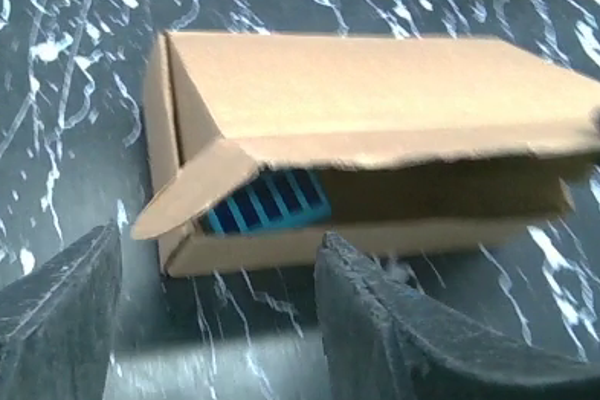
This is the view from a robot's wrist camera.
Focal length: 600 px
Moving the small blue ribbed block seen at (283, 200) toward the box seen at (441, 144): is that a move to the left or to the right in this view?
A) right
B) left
A)
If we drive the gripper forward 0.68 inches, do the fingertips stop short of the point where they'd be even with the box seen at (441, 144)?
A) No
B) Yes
B)
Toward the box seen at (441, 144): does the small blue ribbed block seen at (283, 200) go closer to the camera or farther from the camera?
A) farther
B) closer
B)
